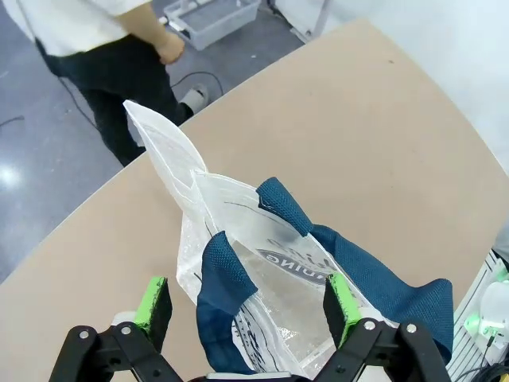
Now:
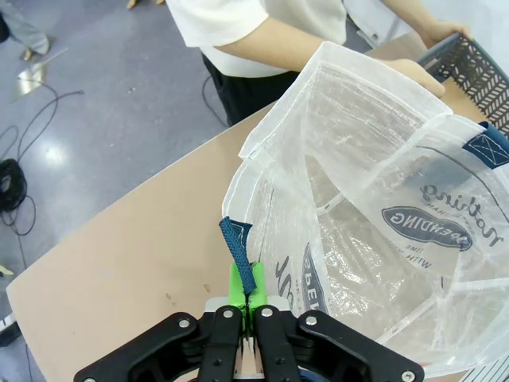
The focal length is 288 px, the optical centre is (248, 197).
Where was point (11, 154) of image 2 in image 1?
out of view
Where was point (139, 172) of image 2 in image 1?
[80, 195]
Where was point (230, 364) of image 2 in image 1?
on the gripper
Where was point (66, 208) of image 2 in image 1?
[17, 236]
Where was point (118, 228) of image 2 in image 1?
[36, 278]
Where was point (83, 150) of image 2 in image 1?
[27, 177]
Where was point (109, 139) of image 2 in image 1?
[50, 164]
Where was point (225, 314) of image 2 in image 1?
on the gripper
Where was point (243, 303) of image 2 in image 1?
on the gripper
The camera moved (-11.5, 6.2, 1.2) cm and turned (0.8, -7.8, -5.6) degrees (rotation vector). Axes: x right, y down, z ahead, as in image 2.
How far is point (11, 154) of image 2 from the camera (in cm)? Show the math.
In image 1: out of view, so can't triangulate
Estimated depth ≈ 157.9 cm
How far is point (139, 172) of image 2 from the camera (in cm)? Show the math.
In image 1: (80, 195)
Lens distortion: too large to triangulate
Estimated depth ≈ 145.3 cm
